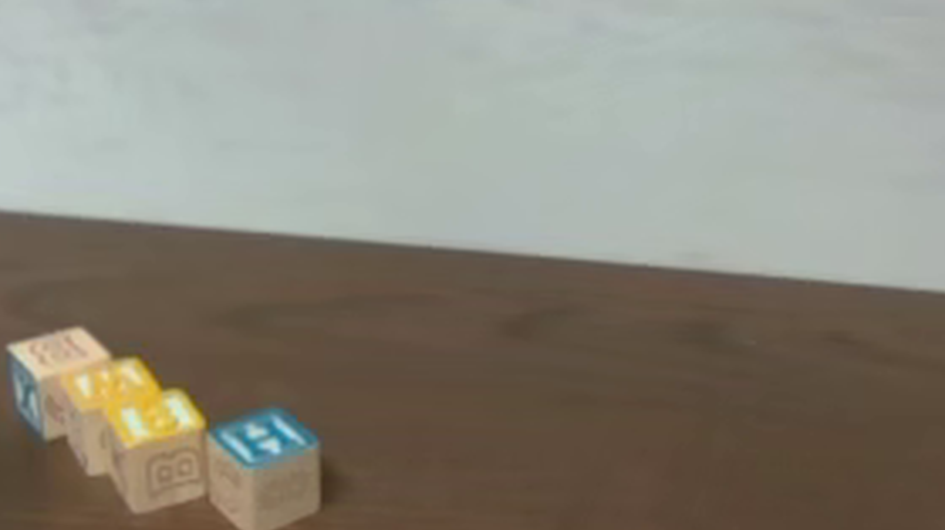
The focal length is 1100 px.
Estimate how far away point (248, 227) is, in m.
0.61
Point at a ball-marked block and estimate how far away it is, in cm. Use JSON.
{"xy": [62, 352], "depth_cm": 42.3}
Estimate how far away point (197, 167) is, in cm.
59.6
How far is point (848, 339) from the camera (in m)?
0.57
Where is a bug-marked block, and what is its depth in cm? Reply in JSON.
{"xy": [264, 454], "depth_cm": 37.7}
